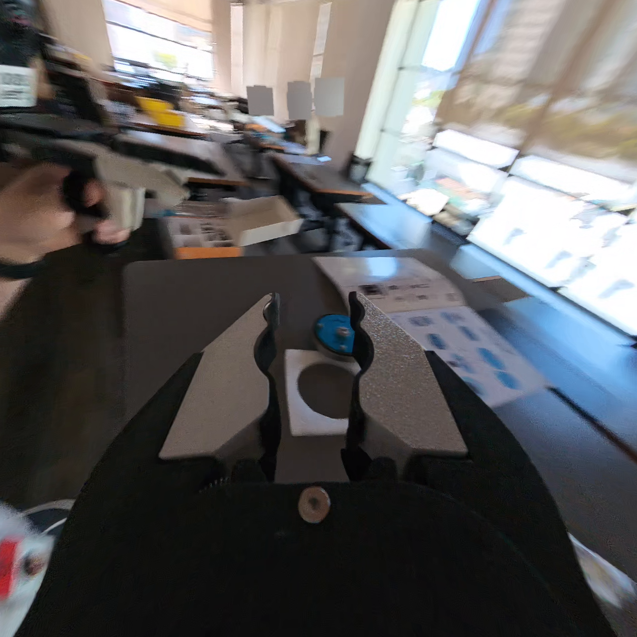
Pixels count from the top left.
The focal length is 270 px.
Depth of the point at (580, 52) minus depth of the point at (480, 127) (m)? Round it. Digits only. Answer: -0.8
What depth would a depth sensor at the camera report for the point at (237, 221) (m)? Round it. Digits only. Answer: 1.5
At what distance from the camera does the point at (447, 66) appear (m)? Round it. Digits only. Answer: 3.5
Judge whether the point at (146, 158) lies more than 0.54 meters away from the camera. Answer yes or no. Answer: no
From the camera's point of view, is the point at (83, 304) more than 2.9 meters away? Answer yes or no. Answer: no
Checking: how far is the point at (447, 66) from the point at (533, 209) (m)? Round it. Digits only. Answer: 2.2
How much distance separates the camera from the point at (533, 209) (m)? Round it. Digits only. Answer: 3.0
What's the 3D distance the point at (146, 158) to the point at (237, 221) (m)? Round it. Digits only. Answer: 1.3
